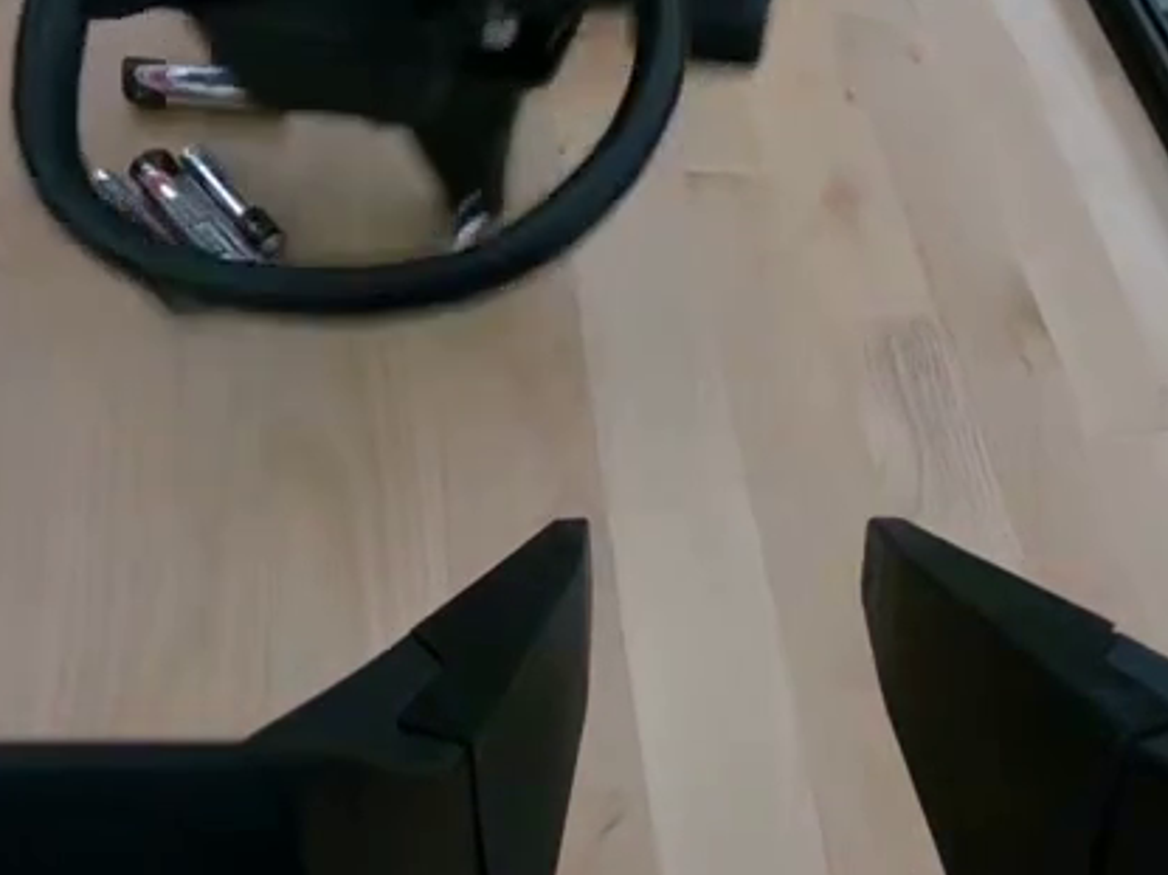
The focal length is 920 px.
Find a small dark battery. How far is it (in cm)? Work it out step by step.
Position in the image: (204, 167)
Edges: (184, 149), (283, 253)
Size in pixels = √((283 − 184)² + (253 − 149)²) = 144 px
Actual size ≈ 4.5 cm
Distance from the camera = focal length × actual size / size in pixels = 920 × 4.5 / 144 = 28.8 cm
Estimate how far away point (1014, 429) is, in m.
0.331
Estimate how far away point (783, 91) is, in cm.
38.5
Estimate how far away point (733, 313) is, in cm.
32.2
